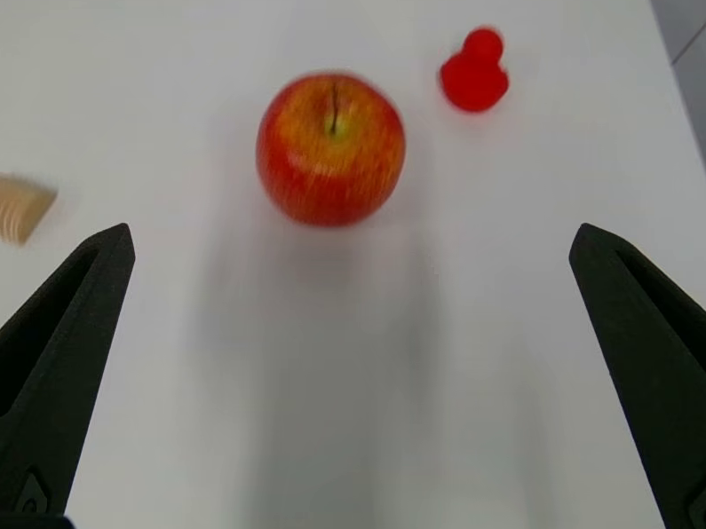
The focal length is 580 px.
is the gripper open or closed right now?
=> open
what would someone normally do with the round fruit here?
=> it's normally eaten as a snack or used in cooking.
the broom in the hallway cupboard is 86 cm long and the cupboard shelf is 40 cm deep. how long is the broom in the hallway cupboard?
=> the broom is 86 cm long.
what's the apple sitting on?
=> a white surface
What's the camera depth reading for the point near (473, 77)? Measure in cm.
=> From the viewpoint of this photo, the point near (473, 77) is 37.9 centimetres away.
